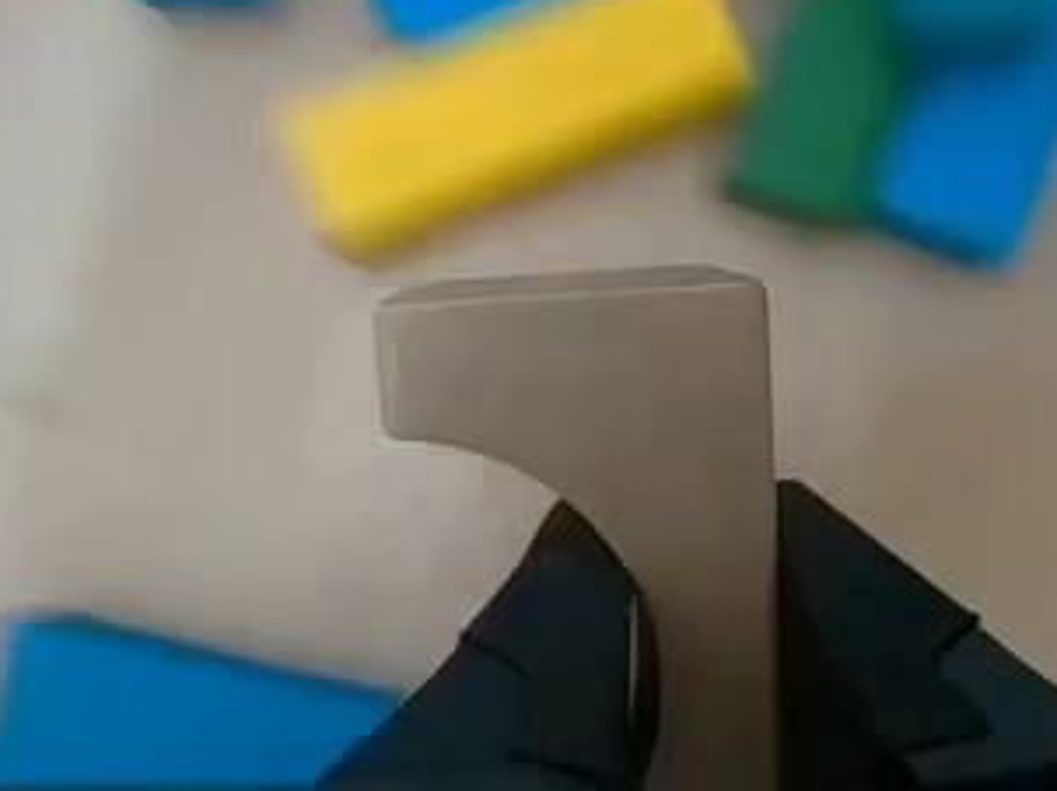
What are the coordinates, in centimetres, of the yellow bar in a camera-centered frame with axes x right, y down, z forward?

1.1, -4.9, 18.3

